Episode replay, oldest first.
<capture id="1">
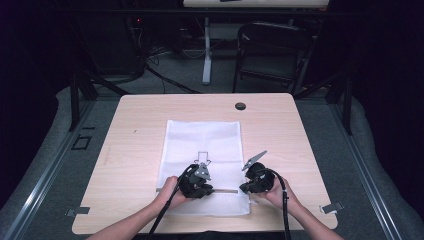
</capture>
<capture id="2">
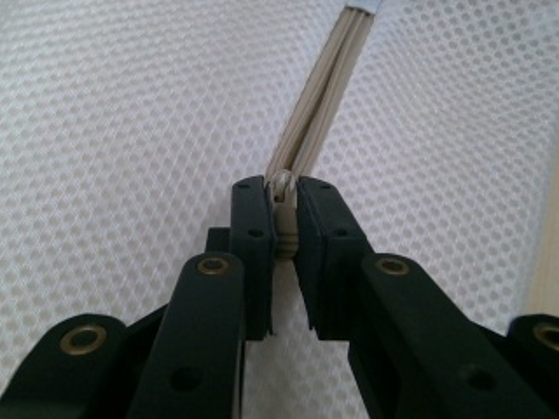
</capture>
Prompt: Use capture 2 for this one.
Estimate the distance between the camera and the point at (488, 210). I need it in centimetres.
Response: about 12.8 centimetres

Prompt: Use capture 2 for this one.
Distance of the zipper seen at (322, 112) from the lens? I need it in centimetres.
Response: about 12.9 centimetres

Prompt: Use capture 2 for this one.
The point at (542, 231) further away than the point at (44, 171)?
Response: yes

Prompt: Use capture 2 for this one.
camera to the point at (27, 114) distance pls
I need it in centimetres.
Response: about 11.6 centimetres

